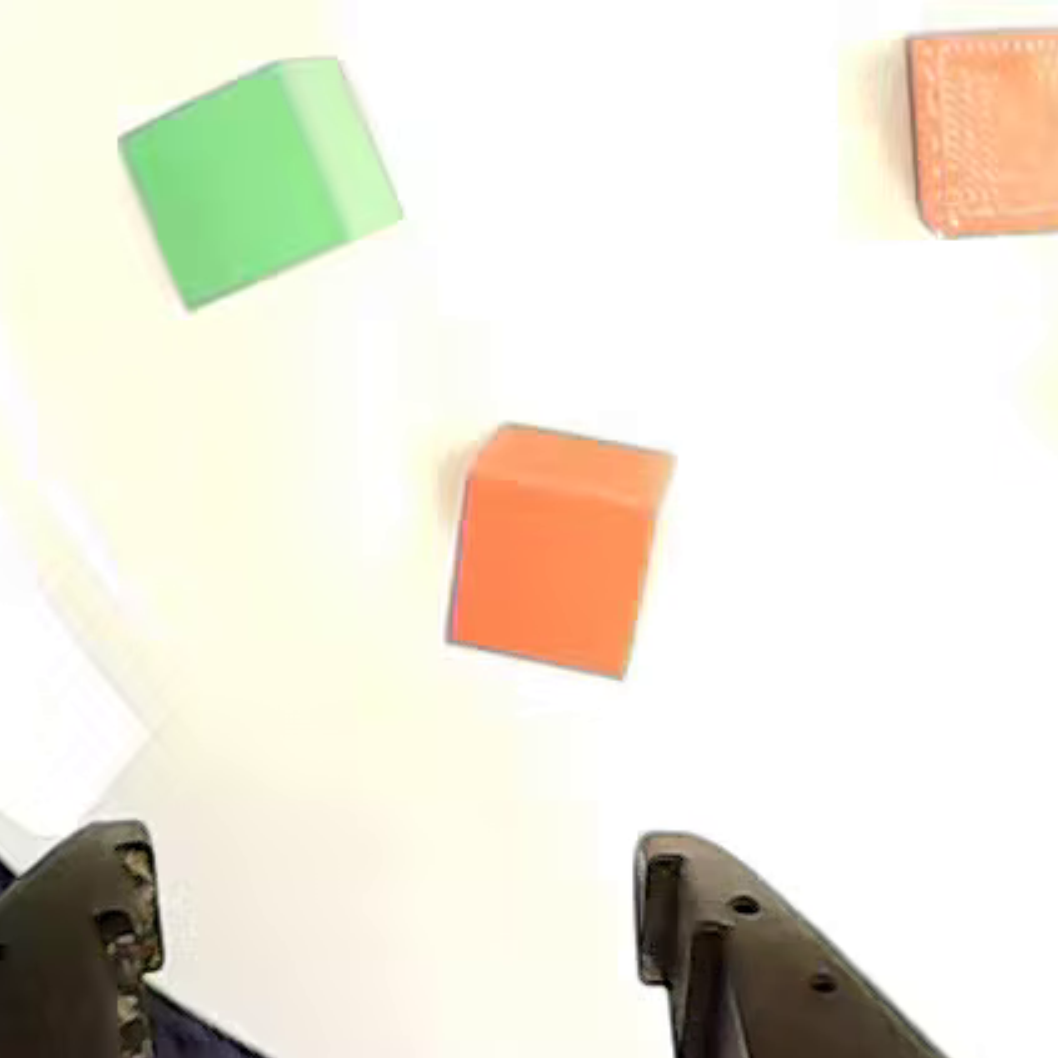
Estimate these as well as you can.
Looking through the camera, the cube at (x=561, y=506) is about 14.9 centimetres away.
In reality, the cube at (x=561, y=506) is 2.1 centimetres wide.
